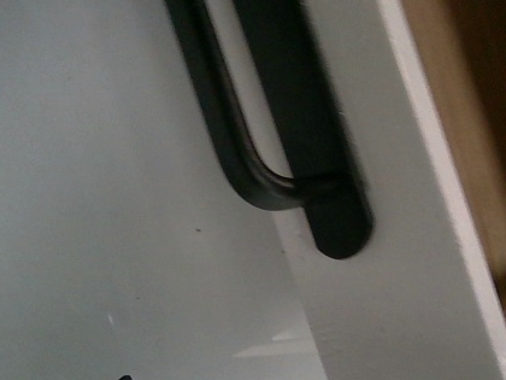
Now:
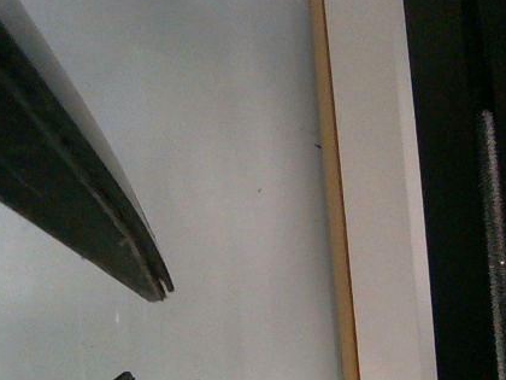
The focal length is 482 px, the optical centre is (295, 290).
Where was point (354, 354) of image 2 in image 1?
hidden
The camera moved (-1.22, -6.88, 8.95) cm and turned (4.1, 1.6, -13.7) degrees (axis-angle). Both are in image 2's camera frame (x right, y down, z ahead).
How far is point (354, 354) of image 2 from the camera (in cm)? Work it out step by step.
In image 1: hidden, so can't triangulate
Estimated depth: about 24.5 cm
